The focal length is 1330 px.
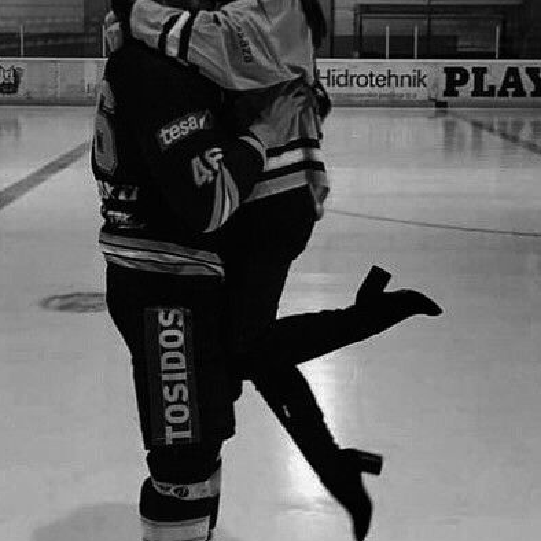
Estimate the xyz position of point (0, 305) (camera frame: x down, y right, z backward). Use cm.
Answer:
(18, -136, -667)

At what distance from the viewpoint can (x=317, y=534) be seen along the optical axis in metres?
3.59

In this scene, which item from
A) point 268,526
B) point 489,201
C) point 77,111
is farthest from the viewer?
point 77,111

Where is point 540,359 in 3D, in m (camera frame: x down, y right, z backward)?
(0.37, 1.14, -5.70)

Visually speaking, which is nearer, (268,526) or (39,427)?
(268,526)

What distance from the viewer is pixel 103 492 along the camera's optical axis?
3.91 meters

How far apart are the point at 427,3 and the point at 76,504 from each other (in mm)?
29540

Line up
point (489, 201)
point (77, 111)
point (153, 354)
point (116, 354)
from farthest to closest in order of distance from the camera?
point (77, 111) → point (489, 201) → point (116, 354) → point (153, 354)

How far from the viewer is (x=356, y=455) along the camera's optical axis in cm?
283

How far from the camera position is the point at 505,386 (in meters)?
5.24

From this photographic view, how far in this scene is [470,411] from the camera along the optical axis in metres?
4.87

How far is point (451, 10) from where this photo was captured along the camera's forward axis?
32268mm

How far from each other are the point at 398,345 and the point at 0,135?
507 inches

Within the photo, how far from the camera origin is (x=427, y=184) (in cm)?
1251

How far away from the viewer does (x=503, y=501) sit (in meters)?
3.90

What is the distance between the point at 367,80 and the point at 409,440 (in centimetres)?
2210

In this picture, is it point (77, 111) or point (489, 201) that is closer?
point (489, 201)

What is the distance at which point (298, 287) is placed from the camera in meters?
7.27

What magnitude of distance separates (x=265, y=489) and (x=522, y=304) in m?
3.24

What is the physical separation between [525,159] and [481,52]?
1629 centimetres

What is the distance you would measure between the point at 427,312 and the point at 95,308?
3.91 m

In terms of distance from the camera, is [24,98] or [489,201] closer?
[489,201]

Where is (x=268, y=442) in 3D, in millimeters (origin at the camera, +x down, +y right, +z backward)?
(573, -7, -4434)
